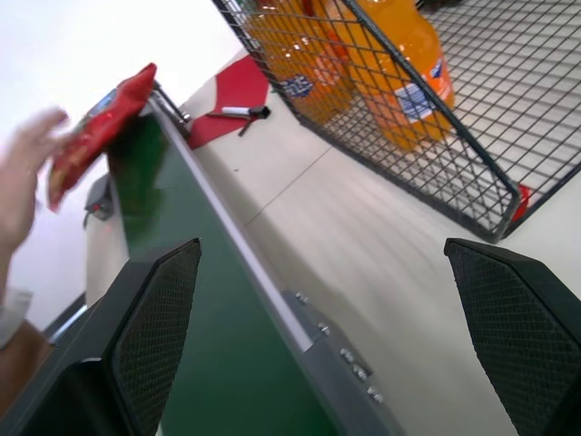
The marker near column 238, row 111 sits 466 mm from the camera.
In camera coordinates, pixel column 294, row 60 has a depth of 288 mm.
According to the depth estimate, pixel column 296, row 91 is 325 mm from the camera.
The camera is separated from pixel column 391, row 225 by 255 mm.
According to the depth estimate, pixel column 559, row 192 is 204 mm from the camera.
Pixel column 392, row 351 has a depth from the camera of 207 mm.
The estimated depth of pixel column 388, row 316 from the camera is 220 mm.
